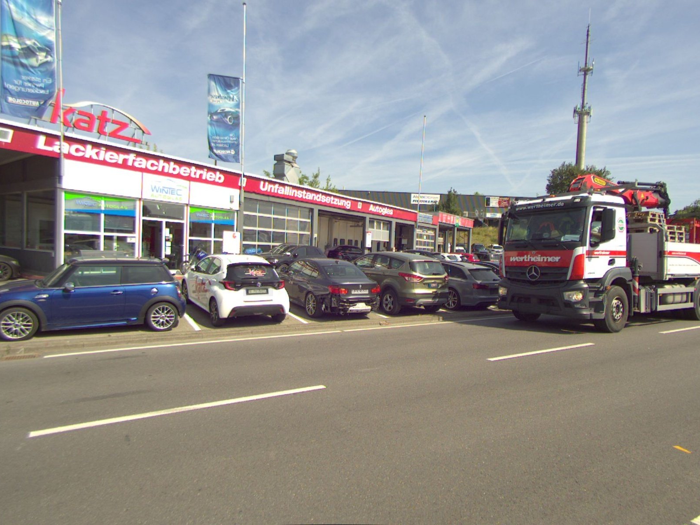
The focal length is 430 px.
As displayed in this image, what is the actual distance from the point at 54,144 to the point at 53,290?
26.4 ft

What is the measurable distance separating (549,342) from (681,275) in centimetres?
825

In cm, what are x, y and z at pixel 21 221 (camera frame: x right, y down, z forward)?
(-1195, -142, 1529)

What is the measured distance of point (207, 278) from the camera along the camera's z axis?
9.97 metres

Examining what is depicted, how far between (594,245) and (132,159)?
49.5ft

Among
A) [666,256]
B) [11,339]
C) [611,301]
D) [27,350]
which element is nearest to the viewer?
[27,350]

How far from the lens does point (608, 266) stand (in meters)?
10.3

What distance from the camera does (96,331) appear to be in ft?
27.8

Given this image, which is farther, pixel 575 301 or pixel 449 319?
pixel 449 319

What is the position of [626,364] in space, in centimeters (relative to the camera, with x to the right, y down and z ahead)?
(419, 149, 666)

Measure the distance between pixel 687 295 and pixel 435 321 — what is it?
25.3ft

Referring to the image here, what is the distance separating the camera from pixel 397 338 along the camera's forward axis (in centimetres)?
841

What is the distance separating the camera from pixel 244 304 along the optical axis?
9.48 m

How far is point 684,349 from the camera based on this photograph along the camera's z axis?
7.94 m

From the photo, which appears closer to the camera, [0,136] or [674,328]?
[674,328]

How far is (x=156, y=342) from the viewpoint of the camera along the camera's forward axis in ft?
25.0

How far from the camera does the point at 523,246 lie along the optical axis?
11491 mm

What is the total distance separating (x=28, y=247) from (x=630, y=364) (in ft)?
59.7

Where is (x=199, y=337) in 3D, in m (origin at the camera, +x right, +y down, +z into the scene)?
(-2.94, 1.41, 8.30)

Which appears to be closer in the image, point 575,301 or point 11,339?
point 11,339

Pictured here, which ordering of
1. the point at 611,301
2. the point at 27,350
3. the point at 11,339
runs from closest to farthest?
the point at 27,350 → the point at 11,339 → the point at 611,301

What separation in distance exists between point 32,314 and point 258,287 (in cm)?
430

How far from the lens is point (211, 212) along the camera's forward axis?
18920 mm
